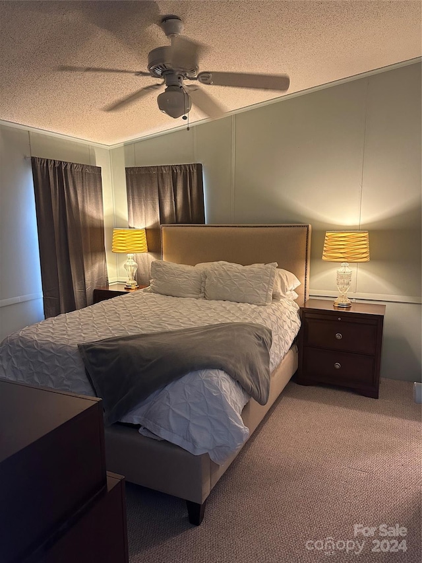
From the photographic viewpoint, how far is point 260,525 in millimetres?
1866

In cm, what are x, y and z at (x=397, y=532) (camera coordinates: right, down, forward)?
(89, 119, 181)

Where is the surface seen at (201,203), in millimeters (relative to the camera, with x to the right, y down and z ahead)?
(-106, -863, 4215)

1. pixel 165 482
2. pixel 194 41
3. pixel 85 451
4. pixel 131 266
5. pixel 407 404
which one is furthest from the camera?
pixel 131 266

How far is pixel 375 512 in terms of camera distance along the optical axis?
1927mm

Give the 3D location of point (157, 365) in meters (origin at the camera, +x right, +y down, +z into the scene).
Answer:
(-0.28, 0.44, 1.99)

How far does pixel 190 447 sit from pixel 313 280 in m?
2.42

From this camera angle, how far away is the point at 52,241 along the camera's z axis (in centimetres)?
392

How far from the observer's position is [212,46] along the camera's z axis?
8.23 ft

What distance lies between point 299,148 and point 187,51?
1.84m

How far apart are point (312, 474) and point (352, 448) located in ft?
1.35

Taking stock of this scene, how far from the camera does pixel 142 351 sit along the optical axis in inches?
82.6

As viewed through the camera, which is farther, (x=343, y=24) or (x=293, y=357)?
(x=293, y=357)

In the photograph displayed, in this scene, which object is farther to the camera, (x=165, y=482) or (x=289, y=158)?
(x=289, y=158)

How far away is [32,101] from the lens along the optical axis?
3094 mm

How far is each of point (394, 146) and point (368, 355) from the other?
1.83m

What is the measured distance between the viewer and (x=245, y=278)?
3422mm

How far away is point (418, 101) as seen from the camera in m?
3.20

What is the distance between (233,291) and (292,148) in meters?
1.57

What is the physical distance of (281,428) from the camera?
107 inches

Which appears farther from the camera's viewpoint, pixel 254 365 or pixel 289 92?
pixel 289 92

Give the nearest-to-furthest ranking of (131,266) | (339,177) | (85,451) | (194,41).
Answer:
1. (85,451)
2. (194,41)
3. (339,177)
4. (131,266)

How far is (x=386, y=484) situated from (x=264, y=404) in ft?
2.60
